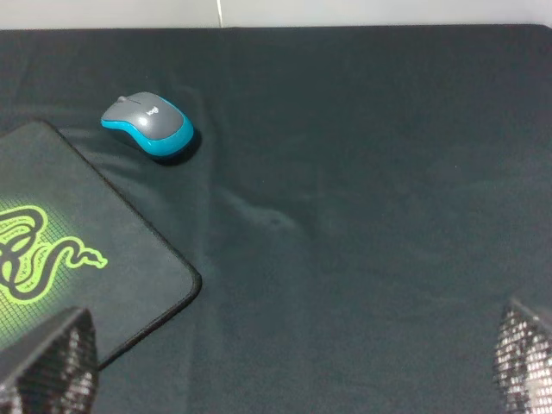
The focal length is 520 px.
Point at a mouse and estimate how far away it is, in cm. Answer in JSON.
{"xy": [156, 125], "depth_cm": 46.4}
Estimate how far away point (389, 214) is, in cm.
43.9
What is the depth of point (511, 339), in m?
0.11
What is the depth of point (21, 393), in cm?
8.8
